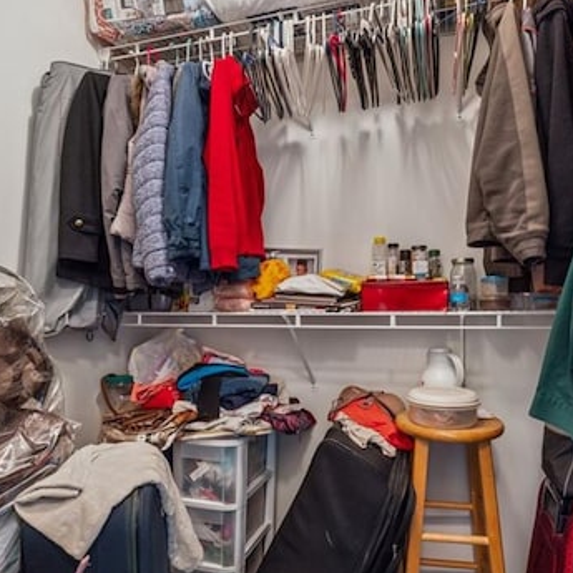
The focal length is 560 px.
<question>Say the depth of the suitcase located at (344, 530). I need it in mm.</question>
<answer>1379 mm.</answer>
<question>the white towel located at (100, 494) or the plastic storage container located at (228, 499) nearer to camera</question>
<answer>The white towel.</answer>
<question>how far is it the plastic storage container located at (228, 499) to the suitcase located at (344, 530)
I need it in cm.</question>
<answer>31.8 cm.</answer>
